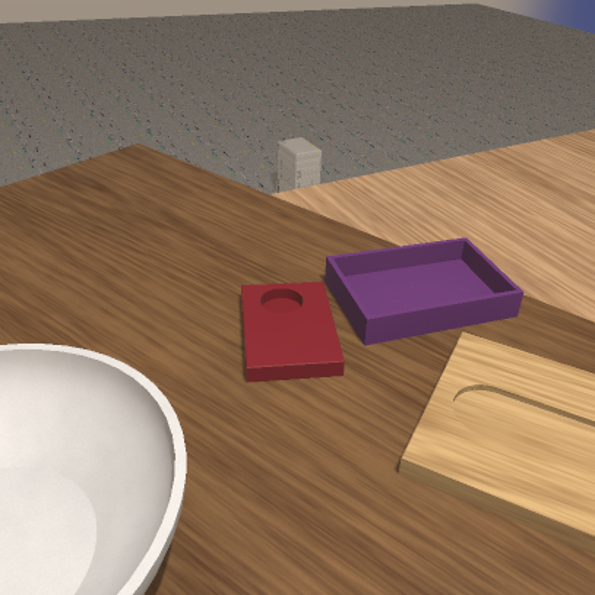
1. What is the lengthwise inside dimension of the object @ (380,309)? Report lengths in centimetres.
10
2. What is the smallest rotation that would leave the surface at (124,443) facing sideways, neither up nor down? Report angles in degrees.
48
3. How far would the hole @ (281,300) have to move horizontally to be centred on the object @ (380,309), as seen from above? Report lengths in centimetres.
9
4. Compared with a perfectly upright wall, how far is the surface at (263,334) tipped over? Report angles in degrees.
90
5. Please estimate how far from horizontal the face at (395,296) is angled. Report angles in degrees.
0
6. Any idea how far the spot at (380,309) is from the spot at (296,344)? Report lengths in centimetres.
7
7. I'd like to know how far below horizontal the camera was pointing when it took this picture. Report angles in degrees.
35
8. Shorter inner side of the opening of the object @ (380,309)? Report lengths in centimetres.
6
